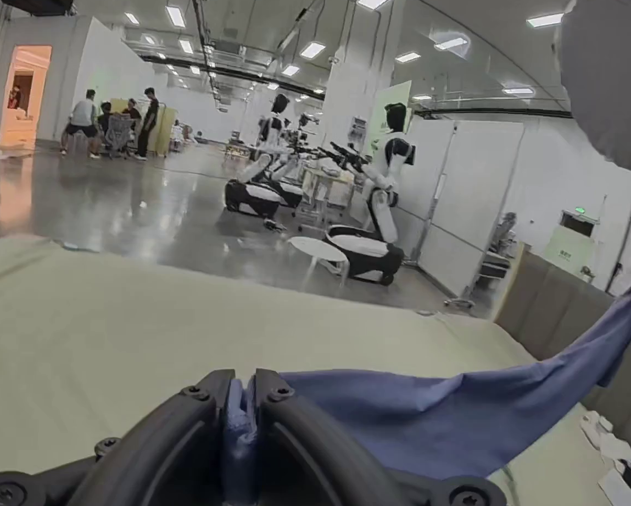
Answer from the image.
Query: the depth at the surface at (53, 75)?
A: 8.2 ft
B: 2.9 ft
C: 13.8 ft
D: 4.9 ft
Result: C
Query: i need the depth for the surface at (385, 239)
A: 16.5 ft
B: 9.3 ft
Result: B
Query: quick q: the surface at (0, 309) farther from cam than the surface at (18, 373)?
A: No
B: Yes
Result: B
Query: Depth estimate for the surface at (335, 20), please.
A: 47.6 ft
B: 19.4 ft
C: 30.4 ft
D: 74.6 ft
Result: B
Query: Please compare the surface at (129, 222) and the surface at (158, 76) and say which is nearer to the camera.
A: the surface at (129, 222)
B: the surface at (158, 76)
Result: A
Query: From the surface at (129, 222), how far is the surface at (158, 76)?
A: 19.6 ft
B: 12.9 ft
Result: A
